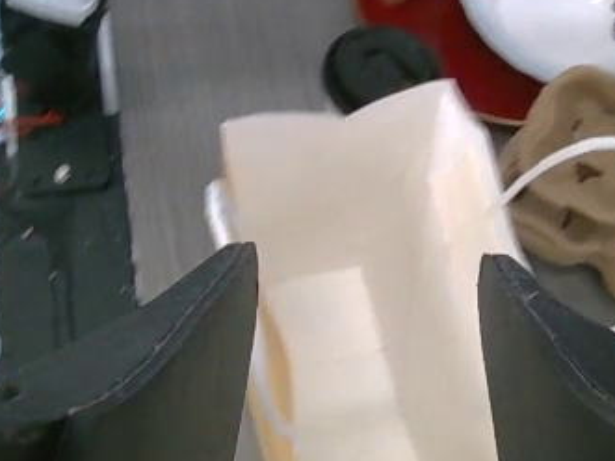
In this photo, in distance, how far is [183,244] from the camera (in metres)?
0.590

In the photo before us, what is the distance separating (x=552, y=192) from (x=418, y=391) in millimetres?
180

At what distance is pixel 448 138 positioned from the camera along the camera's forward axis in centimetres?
35.5

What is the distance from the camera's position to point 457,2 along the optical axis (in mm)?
699

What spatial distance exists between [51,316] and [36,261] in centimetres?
4.6

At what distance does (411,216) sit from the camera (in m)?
0.400

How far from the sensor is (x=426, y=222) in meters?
0.393

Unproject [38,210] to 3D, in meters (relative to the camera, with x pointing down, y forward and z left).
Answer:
(-0.016, 0.587, 0.208)

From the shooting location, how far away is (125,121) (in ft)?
2.053

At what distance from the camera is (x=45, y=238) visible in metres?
0.580

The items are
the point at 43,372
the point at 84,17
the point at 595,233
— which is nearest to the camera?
the point at 43,372

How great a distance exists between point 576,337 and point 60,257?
1.741 feet

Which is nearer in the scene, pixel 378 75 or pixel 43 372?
pixel 43 372

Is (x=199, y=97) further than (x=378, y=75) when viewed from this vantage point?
Yes

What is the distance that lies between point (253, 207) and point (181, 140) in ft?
1.049

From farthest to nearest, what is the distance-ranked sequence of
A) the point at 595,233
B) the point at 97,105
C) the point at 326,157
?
1. the point at 97,105
2. the point at 595,233
3. the point at 326,157

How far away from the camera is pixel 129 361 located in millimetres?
89

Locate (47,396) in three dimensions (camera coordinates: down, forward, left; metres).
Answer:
(0.016, 0.076, 0.026)

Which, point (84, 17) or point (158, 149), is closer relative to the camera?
point (84, 17)

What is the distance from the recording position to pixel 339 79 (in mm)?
519

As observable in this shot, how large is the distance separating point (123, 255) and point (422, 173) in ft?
0.956

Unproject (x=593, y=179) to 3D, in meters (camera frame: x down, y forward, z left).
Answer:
(-0.040, 0.552, -0.225)

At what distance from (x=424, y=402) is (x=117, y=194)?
0.290 m
